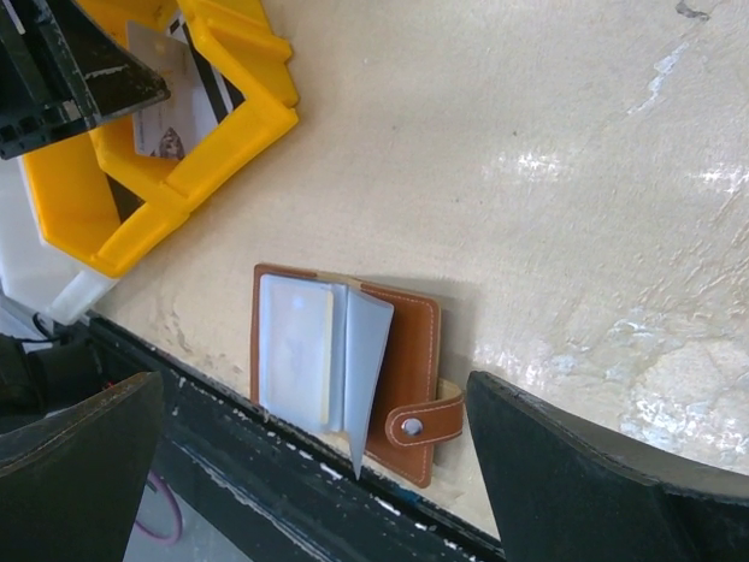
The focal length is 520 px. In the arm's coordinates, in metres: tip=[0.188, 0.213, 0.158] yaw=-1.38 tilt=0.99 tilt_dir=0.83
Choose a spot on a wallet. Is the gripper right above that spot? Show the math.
Wallet: pixel (416, 420)
Spot straight below the gripper: (514, 332)
Offset right in the picture ≈ -0.035 m
Offset up in the picture ≈ -0.044 m
Picture right, in the arm's axes = (cos(yaw), sin(yaw)) = (cos(-1.38), sin(-1.38)) = (0.190, -0.982)
Picture up, in the arm's axes = (-sin(yaw), cos(yaw)) = (0.982, 0.190)
Move = offset right × picture right + offset up × picture up = -0.035 × (0.190, -0.982) + (-0.044) × (0.982, 0.190) = (-0.050, 0.026) m
Goal = tip + move = (0.188, 0.213) + (-0.050, 0.026) = (0.138, 0.239) m
Distance to move = √((-0.050)² + 0.026²) = 0.056 m
Lined up (within 0.02 m)? 0.056 ≥ 0.02, so no
